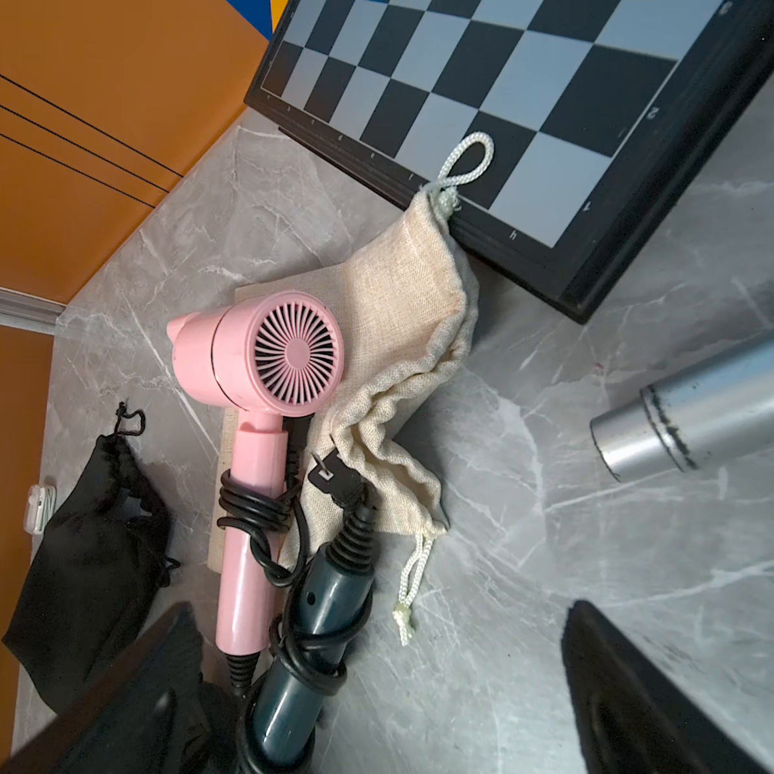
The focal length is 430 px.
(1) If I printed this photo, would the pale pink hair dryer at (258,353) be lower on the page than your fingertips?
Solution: no
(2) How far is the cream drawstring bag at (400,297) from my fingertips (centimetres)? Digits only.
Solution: 16.6
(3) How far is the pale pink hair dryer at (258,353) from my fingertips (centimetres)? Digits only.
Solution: 16.5
